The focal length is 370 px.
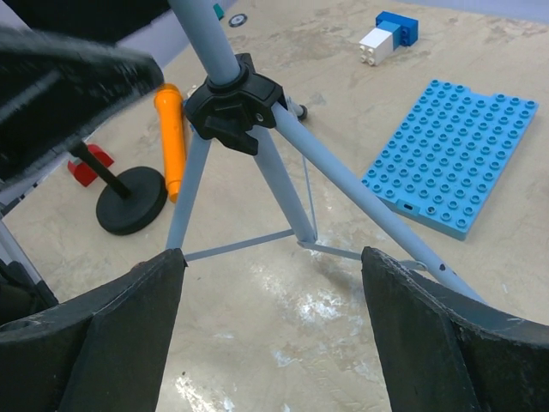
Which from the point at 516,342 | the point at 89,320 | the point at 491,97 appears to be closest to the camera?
the point at 516,342

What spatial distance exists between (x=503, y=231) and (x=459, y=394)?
1.192 feet

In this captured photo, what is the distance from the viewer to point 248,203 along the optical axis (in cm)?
49.3

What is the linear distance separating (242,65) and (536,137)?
0.374 metres

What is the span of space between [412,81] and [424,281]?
0.484 metres

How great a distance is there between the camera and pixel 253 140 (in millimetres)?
236

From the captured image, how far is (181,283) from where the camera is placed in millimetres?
145

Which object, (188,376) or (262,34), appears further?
(262,34)

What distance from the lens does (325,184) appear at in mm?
473

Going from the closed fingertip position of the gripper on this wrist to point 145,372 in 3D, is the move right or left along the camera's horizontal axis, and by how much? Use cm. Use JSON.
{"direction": "left", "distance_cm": 3.5}

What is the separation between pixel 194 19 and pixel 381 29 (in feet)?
1.468

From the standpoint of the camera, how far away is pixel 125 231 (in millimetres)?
524

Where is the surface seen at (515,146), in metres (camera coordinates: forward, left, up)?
(0.403, -0.262, 0.065)

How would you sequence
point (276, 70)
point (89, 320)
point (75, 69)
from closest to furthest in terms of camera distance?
point (89, 320), point (75, 69), point (276, 70)

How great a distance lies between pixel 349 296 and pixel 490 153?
0.722 ft

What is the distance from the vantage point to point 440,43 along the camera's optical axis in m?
0.547

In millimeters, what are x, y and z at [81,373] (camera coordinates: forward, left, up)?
(72, 38, -33)

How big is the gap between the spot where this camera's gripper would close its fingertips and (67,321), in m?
0.082

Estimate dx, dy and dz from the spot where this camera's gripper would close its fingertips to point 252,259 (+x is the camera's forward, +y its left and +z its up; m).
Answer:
(0.298, 0.024, -0.036)

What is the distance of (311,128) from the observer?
0.531 metres

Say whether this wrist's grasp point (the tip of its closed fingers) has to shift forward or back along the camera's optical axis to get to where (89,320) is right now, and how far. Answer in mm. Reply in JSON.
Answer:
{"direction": "back", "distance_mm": 71}

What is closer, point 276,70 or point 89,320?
point 89,320

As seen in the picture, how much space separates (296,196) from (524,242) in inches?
9.28

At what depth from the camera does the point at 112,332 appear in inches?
3.33

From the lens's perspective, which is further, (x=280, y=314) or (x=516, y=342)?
(x=280, y=314)

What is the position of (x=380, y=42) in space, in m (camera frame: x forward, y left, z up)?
(0.539, -0.153, 0.236)

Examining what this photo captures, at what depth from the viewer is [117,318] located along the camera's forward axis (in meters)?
0.087
